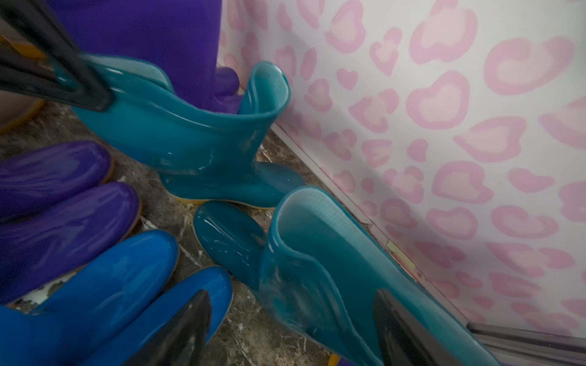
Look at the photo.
Of pixel (x=519, y=50) and pixel (x=371, y=87), which is a longer way from the camera? Pixel (x=371, y=87)
Would you say pixel (x=468, y=230) or pixel (x=99, y=218) is farther from the camera? Pixel (x=468, y=230)
For pixel (x=271, y=18) and pixel (x=48, y=260), whose distance to the camera is larger? Pixel (x=271, y=18)
what is distance of pixel (x=353, y=25) to the camera Approx. 0.287 m
